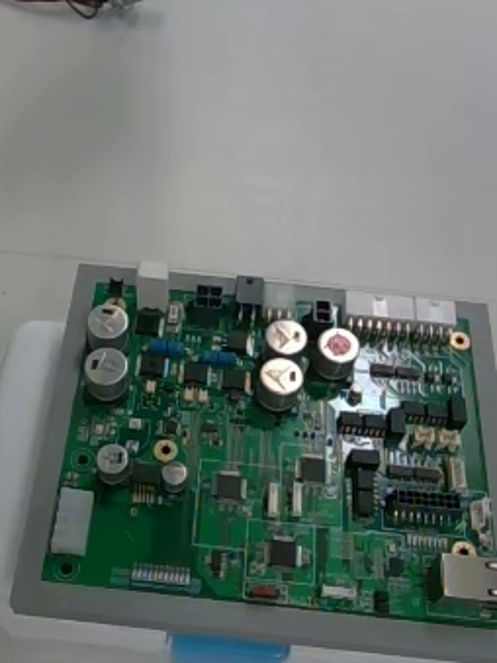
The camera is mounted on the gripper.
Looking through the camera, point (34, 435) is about 343 millimeters away.
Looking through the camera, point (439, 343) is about 355 millimeters away.
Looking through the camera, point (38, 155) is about 601 millimeters away.
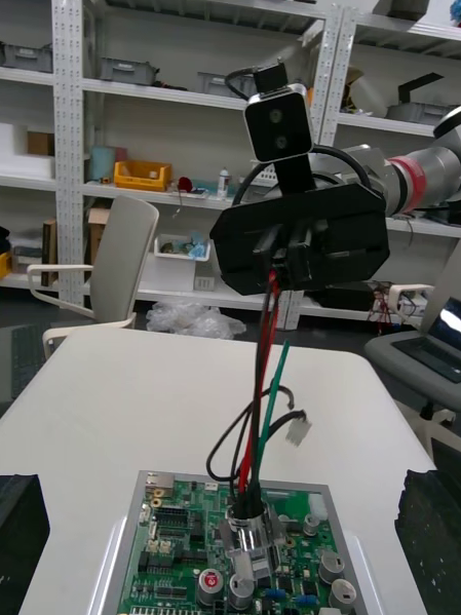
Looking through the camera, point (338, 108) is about 2212 millimeters away.
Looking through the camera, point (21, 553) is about 93 millimeters away.
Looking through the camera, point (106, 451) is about 614 millimeters away.
